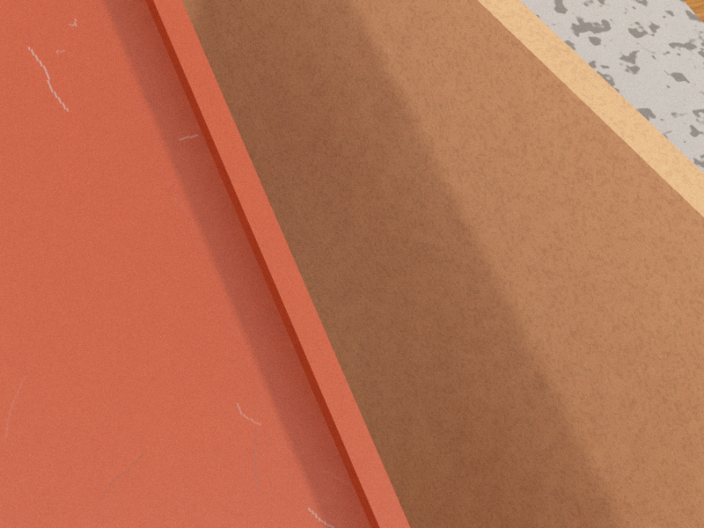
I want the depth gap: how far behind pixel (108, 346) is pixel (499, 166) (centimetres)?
4.3 cm

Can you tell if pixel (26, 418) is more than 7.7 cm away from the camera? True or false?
true

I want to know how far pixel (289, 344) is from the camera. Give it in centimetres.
18.6 cm

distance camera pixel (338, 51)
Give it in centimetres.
25.2 cm

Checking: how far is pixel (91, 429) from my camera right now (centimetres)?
18.1 cm

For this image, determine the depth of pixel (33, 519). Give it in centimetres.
17.8 cm

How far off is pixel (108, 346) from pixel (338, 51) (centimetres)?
8.8 cm

